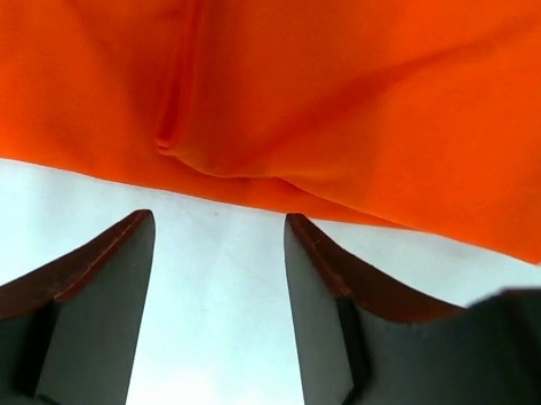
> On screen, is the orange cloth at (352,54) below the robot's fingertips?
no
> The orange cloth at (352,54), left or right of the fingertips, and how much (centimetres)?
4.8 right
